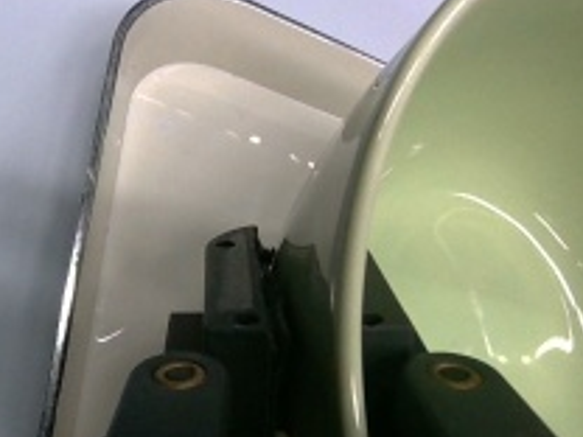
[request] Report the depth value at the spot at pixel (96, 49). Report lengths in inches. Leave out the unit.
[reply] 5.7
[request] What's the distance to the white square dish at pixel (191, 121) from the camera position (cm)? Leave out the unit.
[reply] 14.9
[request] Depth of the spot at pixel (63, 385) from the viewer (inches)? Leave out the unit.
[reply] 4.0
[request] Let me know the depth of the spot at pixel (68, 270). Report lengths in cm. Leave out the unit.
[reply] 10.7
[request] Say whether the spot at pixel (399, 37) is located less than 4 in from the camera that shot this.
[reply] No.
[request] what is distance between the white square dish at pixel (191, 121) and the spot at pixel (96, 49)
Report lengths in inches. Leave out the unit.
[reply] 1.1
